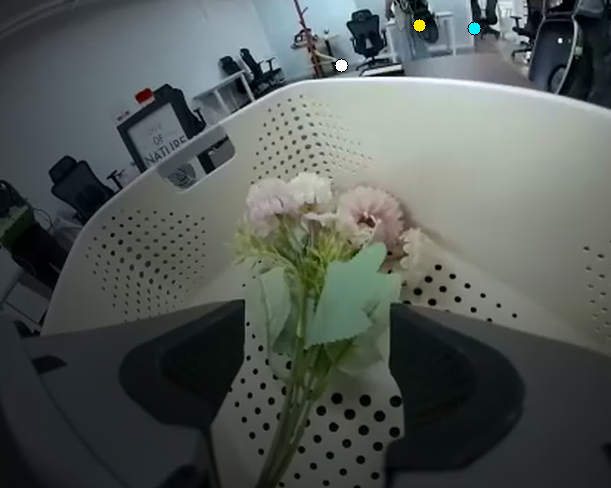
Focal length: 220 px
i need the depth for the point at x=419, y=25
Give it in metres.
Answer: The photo places the point at x=419, y=25 at a depth of 1.73 metres.
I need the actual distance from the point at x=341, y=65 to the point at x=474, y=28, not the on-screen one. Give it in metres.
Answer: In the real scene, the point at x=341, y=65 and the point at x=474, y=28 are separated by 2.79 metres, point to point.
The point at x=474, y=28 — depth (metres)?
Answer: The camera is separated from the point at x=474, y=28 by 2.24 metres.
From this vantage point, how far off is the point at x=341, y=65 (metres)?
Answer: The camera's distance to the point at x=341, y=65 comes out to 3.51 metres.
